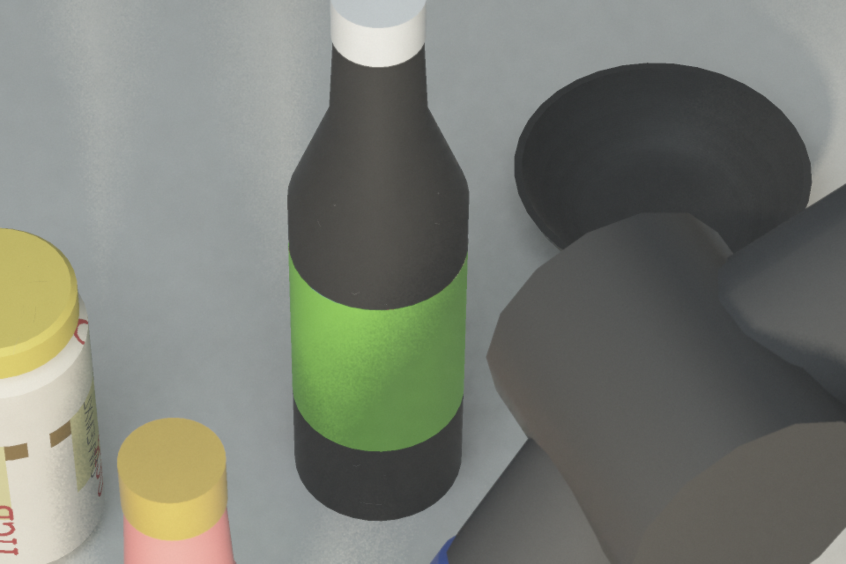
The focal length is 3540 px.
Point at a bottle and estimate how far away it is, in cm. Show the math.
Position in the image: (378, 277)
Edges: (289, 260), (467, 260)
Span in pixels = 467 - 289 = 178 px
Real span ≈ 5.9 cm
Distance = focal length × real span / span in pixels = 3540 × 5.9 / 178 = 117.3 cm
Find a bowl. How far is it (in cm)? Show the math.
Position in the image: (660, 154)
Edges: (515, 155), (809, 159)
Span in pixels = √((809 - 515)² + (159 - 155)²) = 294 px
Real span ≈ 11.0 cm
Distance = focal length × real span / span in pixels = 3540 × 11.0 / 294 = 132.4 cm
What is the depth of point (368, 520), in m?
1.250
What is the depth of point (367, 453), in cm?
122.1
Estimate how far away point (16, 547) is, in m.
1.218
